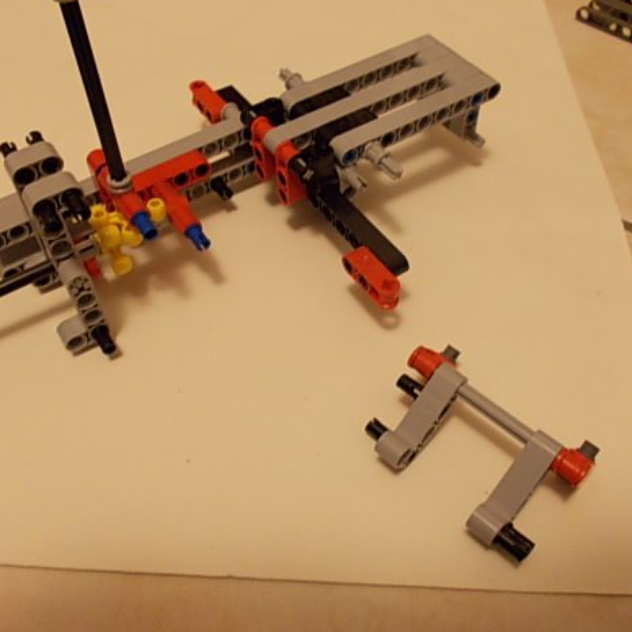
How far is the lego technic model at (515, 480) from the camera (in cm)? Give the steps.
Opposite edges: (406, 363), (581, 483)
Physical size ≈ 6.1 cm
Size in pixels = √((581 - 406)² + (483 - 363)²) = 212 px
Focal length ≈ 700 px
Distance = focal length · physical size / size in pixels = 700 · 6.1 / 212 = 20.1 cm
